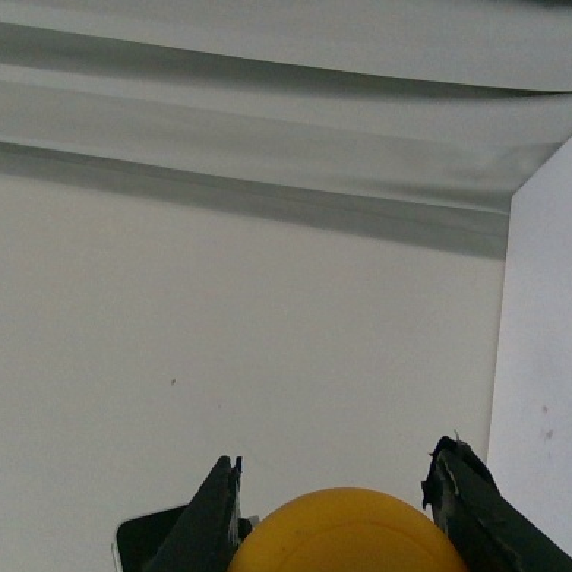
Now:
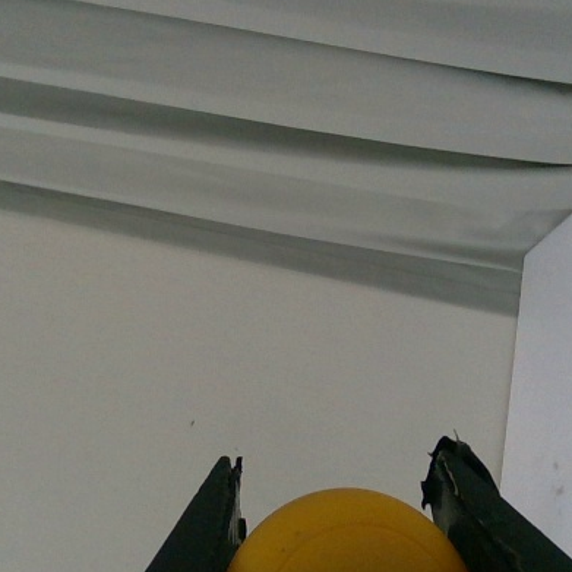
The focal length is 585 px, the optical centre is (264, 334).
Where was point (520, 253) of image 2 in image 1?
[507, 193]
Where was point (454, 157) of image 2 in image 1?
[435, 88]
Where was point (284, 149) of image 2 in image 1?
[255, 86]
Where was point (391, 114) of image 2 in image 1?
[366, 40]
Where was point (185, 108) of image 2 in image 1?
[146, 42]
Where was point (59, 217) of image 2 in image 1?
[25, 171]
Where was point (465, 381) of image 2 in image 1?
[453, 328]
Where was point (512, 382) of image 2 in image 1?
[500, 327]
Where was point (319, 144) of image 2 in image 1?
[292, 77]
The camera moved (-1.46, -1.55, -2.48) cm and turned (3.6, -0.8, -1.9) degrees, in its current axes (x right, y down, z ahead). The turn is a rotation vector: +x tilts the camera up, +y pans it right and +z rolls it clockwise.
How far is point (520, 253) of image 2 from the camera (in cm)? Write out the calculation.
Match in image 1: (507, 193)
Lens distortion: small
Corrected for the turn = (507, 193) rotated by (-3.6, 0.8, 1.9) degrees = (517, 239)
Shift in y = 239 - 253 = -14 px
Pixels from centre = 239 - 334 = -95 px
Depth = (focal length * move down - pixels from centre * move ahead) / shift = (585 * (-1.55) - (-95) * (-2.48)) / (-14) = (-906.75 - 235.6) / (-14) = -1142.35 / (-14) = 81.6 cm
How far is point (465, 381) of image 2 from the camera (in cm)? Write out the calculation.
Match in image 1: (453, 328)
Lens distortion: small
Corrected for the turn = (453, 328) rotated by (-3.6, 0.8, 1.9) degrees = (462, 371)
Shift in y = 371 - 381 = -10 px
Pixels from centre = 371 - 334 = 37 px
Depth = (focal length * move down - pixels from centre * move ahead) / shift = (585 * (-1.55) - 37 * (-2.48)) / (-10) = (-906.75 - (-91.76)) / (-10) = -814.99 / (-10) = 81.5 cm
